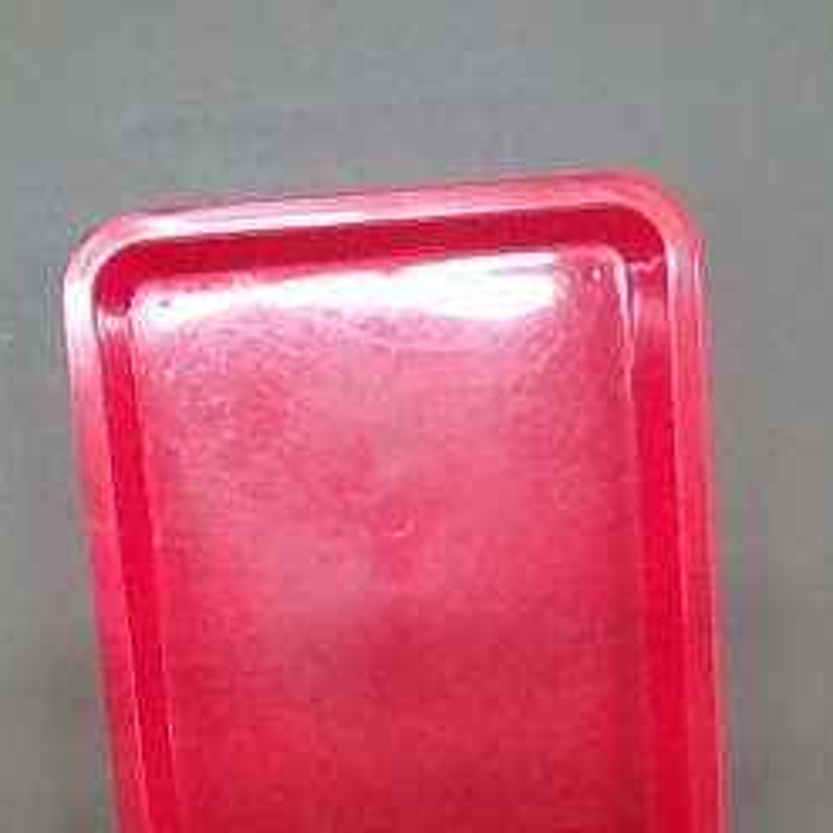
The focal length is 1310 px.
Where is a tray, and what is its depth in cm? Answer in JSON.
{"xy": [392, 423], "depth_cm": 57.3}
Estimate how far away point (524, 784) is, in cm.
59.7
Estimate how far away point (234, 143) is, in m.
0.556
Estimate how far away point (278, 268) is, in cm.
56.2
